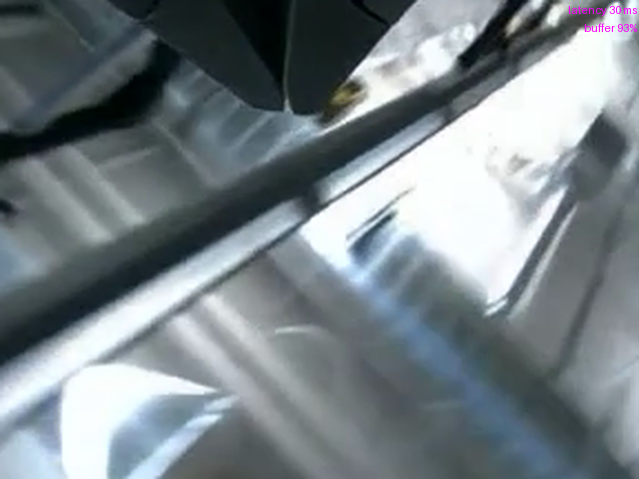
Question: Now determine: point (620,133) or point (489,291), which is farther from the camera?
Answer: point (620,133)

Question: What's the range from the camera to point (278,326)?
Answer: 8.7 ft

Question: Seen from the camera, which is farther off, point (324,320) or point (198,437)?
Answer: point (324,320)

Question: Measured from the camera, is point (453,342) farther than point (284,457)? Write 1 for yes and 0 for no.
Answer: 1

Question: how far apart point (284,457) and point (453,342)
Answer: 3.1 ft

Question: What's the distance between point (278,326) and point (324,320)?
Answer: 0.7 ft

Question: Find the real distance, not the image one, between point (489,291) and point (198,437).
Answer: 5.2 ft

